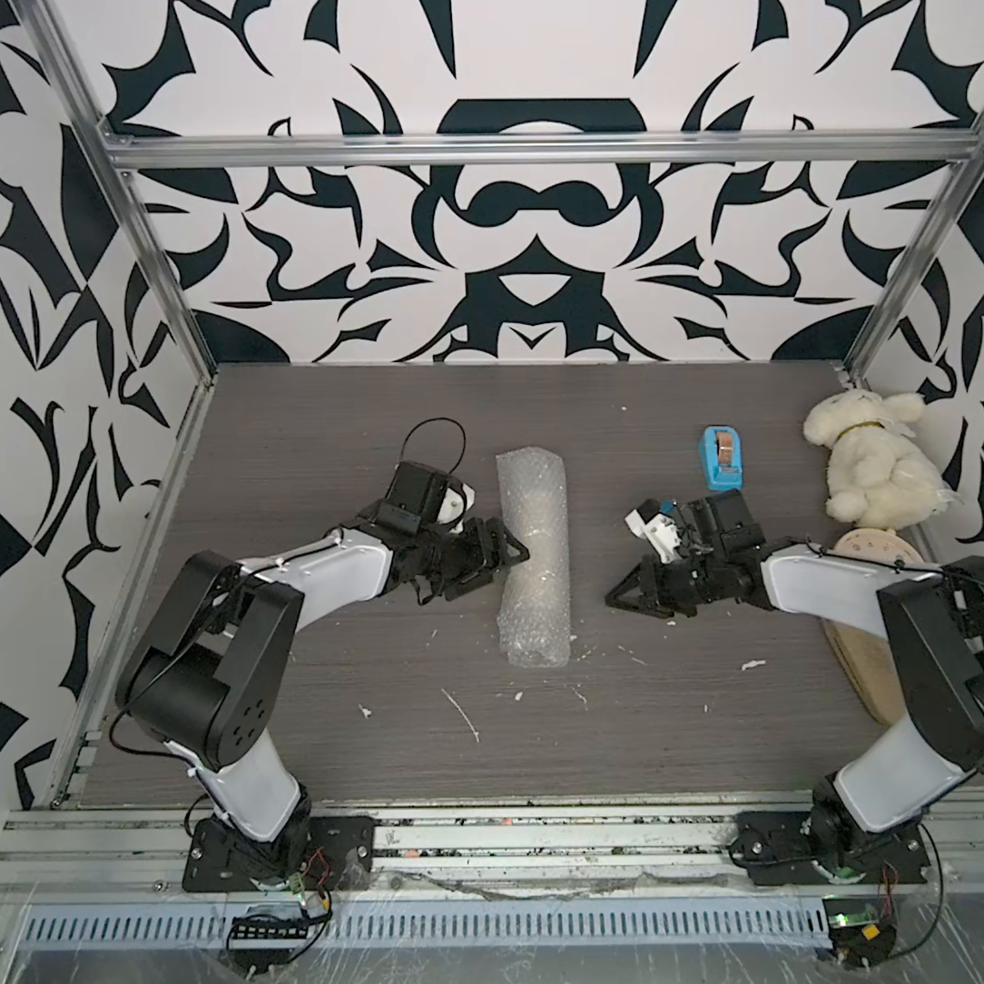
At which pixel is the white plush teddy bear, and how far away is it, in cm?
(881, 473), 95.6 cm
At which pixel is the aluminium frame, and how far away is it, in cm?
(934, 899), 71.6 cm
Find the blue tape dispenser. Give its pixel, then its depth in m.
(724, 466), 1.058 m
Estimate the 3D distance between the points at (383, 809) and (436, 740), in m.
0.094
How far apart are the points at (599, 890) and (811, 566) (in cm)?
41.9
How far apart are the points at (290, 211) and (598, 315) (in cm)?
52.8
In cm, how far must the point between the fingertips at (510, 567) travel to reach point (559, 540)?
7.8
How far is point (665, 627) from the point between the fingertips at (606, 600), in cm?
9.5
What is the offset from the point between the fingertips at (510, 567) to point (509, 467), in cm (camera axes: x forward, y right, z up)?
9.2, 0.0, 13.0
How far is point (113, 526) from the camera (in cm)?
95.0
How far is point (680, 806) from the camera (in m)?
0.798
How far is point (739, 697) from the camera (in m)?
0.875
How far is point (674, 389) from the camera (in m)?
1.235
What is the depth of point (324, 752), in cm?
83.3
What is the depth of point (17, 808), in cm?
79.4
